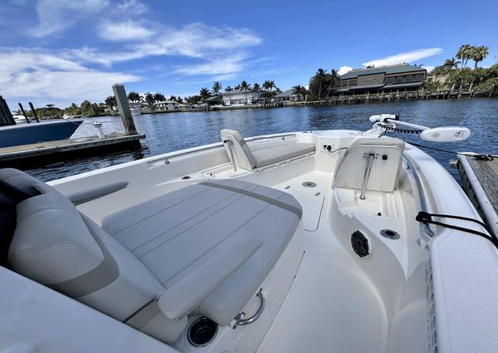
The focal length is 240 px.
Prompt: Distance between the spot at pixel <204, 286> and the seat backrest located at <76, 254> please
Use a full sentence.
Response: The segment joining the spot at pixel <204, 286> and the seat backrest located at <76, 254> has a length of 321 mm.

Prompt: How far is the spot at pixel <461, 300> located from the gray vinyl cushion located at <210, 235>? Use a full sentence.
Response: Between the spot at pixel <461, 300> and the gray vinyl cushion located at <210, 235>, the distance is 839 mm.

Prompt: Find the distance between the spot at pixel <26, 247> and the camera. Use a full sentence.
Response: The spot at pixel <26, 247> appears at a camera distance of 548 mm.

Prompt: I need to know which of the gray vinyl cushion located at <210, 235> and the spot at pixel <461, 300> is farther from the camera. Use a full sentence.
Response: Comparing the gray vinyl cushion located at <210, 235> with the spot at pixel <461, 300>, the object at greater depth is the gray vinyl cushion located at <210, 235>.

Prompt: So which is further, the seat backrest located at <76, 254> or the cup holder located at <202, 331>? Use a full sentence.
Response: Between the seat backrest located at <76, 254> and the cup holder located at <202, 331>, the object deeper in the scene is the cup holder.

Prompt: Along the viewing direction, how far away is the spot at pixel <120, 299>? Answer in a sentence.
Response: The distance from the camera to the spot at pixel <120, 299> comes out to 624 mm.

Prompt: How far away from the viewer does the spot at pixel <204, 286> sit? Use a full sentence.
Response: The picture puts the spot at pixel <204, 286> at a depth of 662 mm.

